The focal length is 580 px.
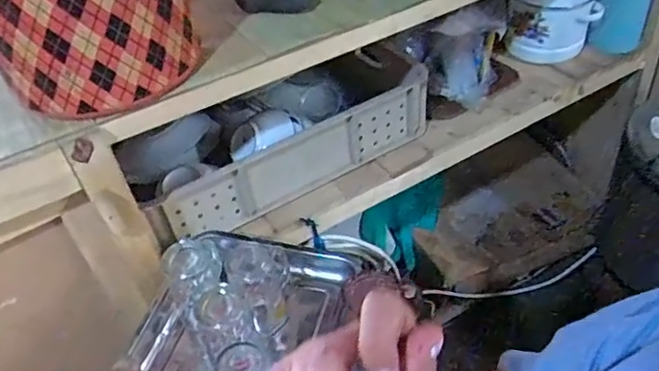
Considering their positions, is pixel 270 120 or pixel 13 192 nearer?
pixel 13 192

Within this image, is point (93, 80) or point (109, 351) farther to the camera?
point (109, 351)

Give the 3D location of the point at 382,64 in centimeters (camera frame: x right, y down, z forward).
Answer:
(11.3, -25.8, 123.5)

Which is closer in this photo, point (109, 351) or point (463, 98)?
point (109, 351)

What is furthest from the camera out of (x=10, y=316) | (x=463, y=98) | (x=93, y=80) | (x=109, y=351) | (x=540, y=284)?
(x=540, y=284)

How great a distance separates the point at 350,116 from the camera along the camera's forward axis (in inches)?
40.45

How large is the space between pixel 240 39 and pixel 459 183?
94.2 centimetres

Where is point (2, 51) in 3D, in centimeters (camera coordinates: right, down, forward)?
(-39.3, -16.1, 69.3)

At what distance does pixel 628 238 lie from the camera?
3.979ft

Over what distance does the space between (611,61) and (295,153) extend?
82.1 centimetres

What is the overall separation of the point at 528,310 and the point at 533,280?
0.263 feet

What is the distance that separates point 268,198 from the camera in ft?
3.512

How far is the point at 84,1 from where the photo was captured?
0.644 m

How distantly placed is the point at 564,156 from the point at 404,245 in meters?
0.543

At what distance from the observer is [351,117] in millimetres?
1043

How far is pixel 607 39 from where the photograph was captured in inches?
51.87

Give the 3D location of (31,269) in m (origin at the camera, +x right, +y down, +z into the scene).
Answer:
(-0.435, 0.123, 0.842)

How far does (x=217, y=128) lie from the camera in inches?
46.43

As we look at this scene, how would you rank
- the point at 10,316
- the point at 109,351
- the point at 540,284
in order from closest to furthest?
the point at 10,316 → the point at 109,351 → the point at 540,284

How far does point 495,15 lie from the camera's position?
1.243 meters

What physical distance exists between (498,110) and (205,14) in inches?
24.96

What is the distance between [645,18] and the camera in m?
1.307

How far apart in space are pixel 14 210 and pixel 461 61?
36.05 inches
